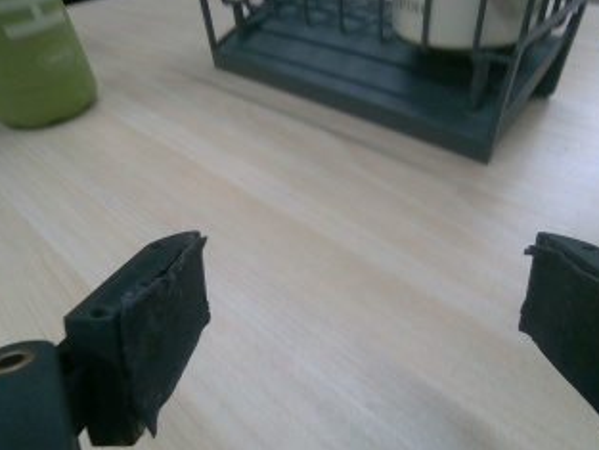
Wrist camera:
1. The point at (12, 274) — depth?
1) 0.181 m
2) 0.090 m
1
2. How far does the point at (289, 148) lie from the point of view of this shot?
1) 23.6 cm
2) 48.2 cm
1
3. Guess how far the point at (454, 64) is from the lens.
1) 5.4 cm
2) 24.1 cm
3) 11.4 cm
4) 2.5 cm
2
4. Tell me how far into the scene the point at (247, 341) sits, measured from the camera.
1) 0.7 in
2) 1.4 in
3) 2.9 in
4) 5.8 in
4
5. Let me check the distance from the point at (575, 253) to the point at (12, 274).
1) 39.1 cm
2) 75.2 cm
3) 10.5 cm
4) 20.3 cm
4
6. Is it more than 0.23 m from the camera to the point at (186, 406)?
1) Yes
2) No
2
